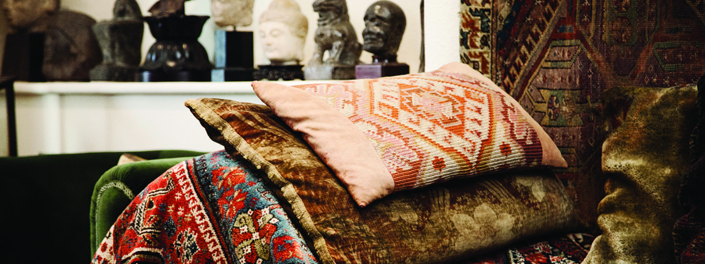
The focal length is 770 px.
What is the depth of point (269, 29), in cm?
198.0
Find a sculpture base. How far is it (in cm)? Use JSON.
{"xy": [173, 76], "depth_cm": 211.6}
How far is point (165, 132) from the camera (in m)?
2.195
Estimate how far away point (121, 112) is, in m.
2.263
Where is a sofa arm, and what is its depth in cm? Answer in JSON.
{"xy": [121, 192], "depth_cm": 138.5}
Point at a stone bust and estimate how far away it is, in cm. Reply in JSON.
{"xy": [70, 47], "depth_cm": 236.2}
